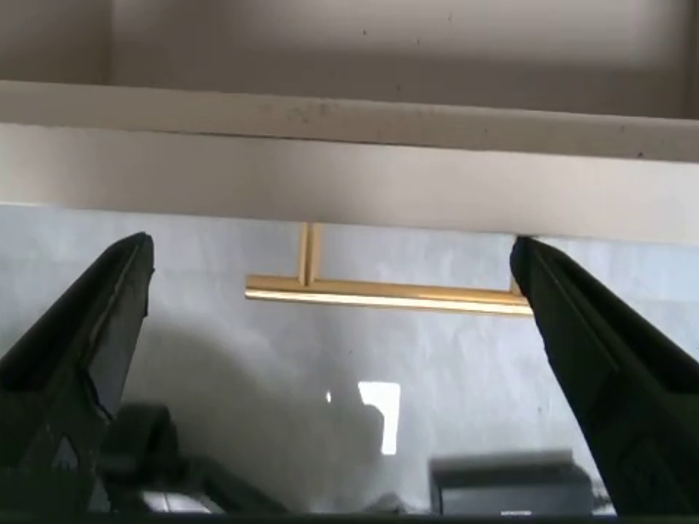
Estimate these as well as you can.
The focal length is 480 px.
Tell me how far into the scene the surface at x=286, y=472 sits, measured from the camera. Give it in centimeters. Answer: 72.7 centimetres
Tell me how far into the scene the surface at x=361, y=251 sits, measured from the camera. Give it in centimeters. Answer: 68.2 centimetres
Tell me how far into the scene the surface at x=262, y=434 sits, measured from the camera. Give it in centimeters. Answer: 71.4 centimetres
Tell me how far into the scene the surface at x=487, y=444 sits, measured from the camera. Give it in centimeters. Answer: 75.2 centimetres
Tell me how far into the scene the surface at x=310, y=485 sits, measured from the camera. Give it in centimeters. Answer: 73.3 centimetres
